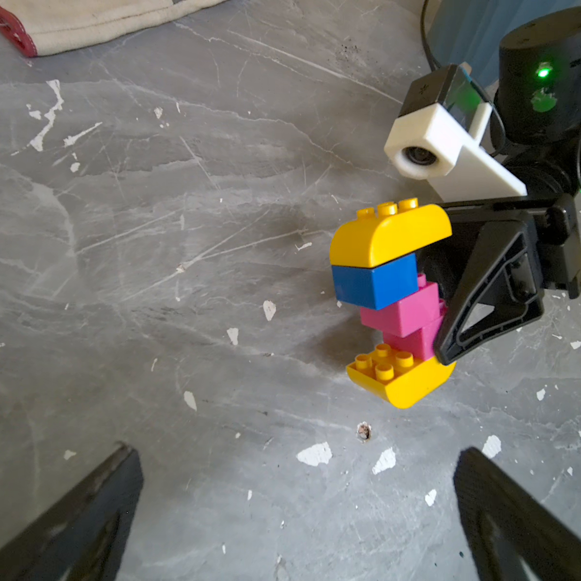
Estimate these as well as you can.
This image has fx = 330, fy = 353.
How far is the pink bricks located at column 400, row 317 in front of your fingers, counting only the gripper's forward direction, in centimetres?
8.1 cm from the fingertips.

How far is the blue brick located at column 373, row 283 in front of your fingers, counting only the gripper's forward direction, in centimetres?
8.0 cm from the fingertips.

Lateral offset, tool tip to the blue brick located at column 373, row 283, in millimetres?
Probably 40 mm to the right.

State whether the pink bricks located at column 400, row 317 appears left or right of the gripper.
I'm going with right.

